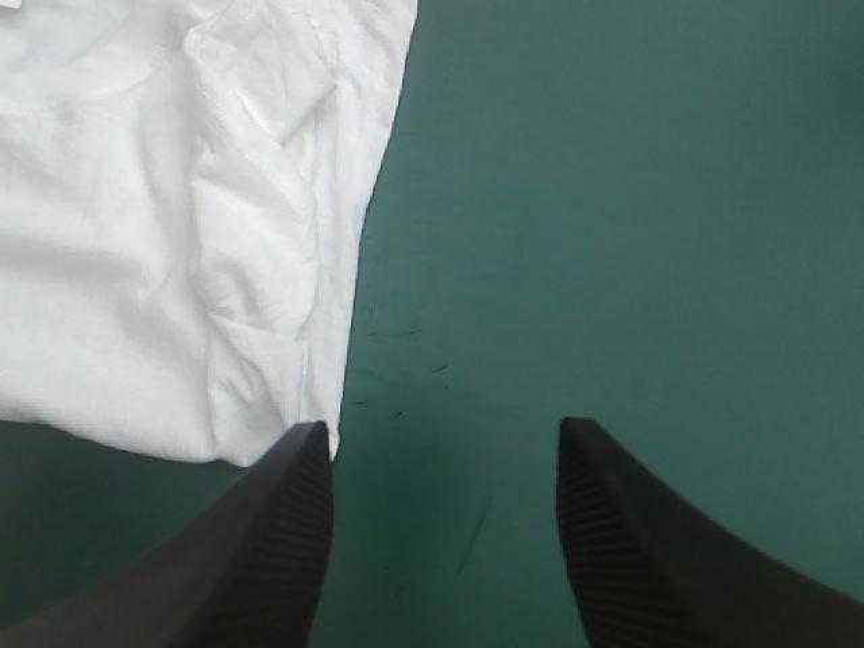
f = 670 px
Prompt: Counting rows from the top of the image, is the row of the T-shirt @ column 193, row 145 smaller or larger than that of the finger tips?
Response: smaller

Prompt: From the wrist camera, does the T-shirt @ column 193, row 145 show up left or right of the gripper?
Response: left

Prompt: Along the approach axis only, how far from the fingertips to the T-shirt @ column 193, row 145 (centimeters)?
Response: 24 centimeters

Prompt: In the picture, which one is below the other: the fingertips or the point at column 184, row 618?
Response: the point at column 184, row 618

